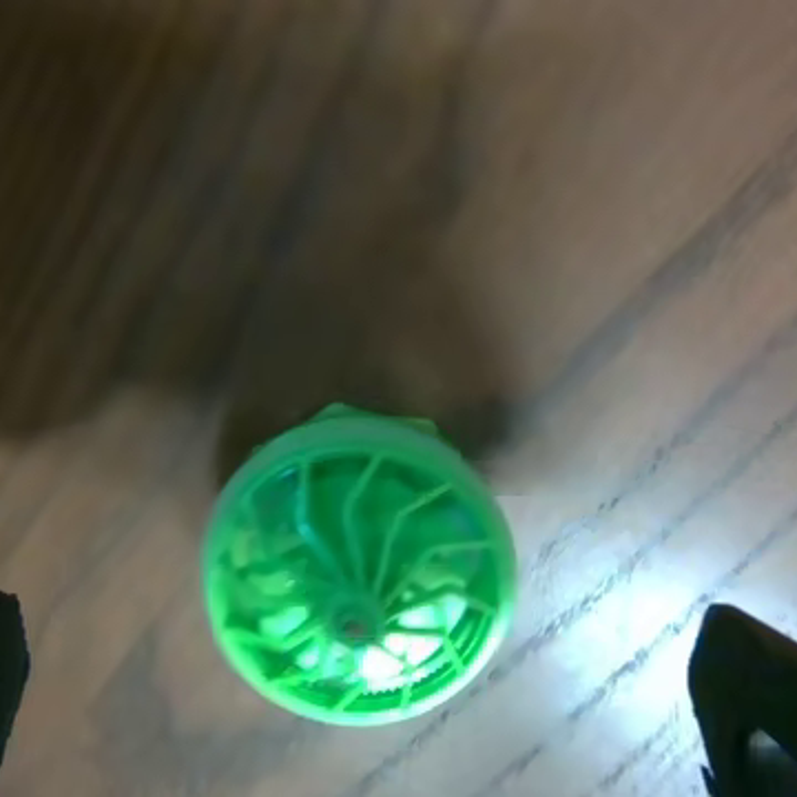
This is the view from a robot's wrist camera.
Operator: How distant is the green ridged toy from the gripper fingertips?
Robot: 2.1 cm
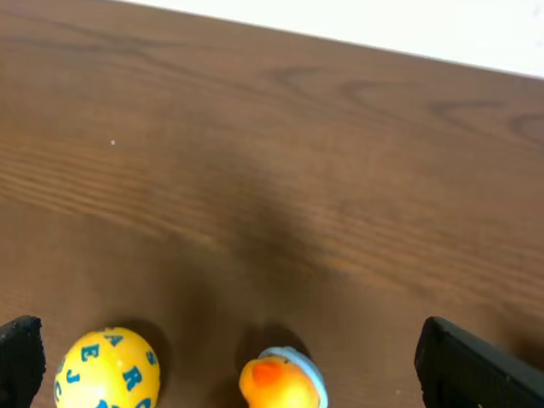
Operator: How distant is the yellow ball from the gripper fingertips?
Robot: 16.7 cm
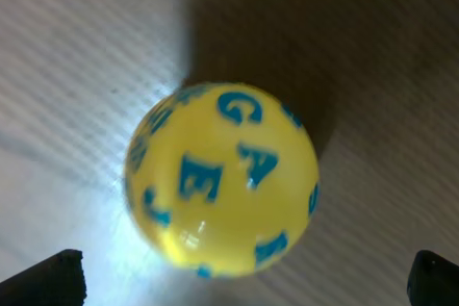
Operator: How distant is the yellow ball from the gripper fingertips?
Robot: 3.1 cm
